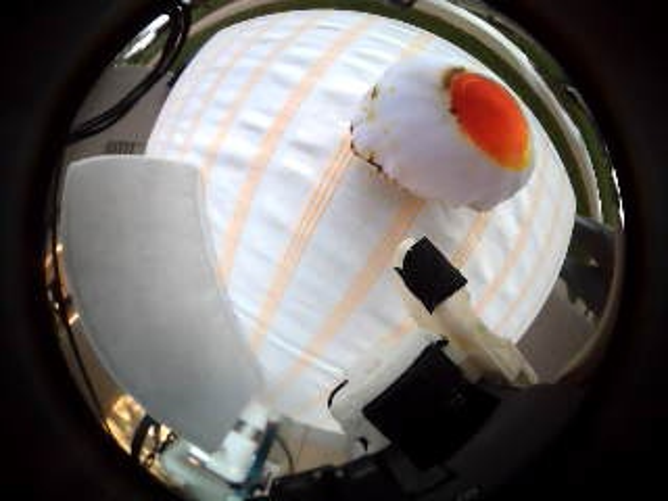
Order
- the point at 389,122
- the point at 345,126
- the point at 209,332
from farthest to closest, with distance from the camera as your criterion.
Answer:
the point at 209,332
the point at 345,126
the point at 389,122

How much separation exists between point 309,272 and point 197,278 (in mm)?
122

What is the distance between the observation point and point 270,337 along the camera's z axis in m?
0.170

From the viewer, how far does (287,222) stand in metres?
0.131

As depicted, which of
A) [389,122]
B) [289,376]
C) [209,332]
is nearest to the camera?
[389,122]

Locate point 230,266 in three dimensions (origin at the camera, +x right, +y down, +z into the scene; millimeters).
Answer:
(-110, 22, 153)

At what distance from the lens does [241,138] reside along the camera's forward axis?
4.68 inches

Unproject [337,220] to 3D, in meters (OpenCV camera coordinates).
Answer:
(0.003, -0.020, 0.124)

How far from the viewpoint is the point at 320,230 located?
12.8 centimetres

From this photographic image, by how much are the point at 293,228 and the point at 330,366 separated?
17.0cm

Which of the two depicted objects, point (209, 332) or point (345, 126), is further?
point (209, 332)

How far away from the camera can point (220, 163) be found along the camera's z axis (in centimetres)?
12.8

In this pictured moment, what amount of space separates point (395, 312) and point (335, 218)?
0.101m

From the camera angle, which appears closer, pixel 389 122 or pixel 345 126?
pixel 389 122

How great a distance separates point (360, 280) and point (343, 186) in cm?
7.8

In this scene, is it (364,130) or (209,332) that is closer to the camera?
(364,130)

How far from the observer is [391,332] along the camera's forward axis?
0.466ft

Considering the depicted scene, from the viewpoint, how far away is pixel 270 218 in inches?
5.23

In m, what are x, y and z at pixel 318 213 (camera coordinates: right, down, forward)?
(-0.011, -0.026, 0.125)

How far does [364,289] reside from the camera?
13.5cm

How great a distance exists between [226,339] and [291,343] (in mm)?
83

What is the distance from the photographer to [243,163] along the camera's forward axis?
0.409 ft

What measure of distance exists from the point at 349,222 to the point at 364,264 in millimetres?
36
